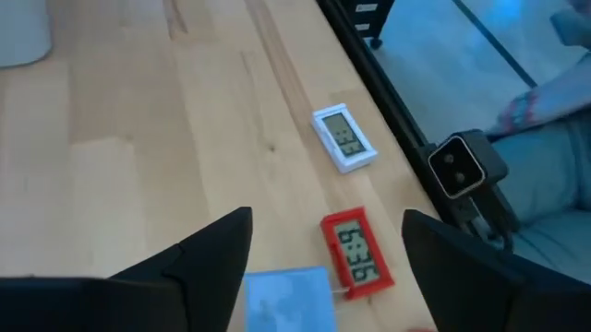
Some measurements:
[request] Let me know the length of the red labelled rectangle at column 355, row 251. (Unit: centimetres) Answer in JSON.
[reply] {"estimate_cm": 6.1}
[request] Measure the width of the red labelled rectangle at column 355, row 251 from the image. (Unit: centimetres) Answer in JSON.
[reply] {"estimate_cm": 3.6}
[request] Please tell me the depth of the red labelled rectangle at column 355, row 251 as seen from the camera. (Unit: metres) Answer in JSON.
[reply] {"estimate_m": 0.224}
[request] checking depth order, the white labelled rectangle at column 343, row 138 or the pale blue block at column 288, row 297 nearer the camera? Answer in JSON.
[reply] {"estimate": "pale blue block"}
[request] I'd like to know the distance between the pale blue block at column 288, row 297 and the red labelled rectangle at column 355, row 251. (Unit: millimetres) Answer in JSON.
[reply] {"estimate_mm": 64}
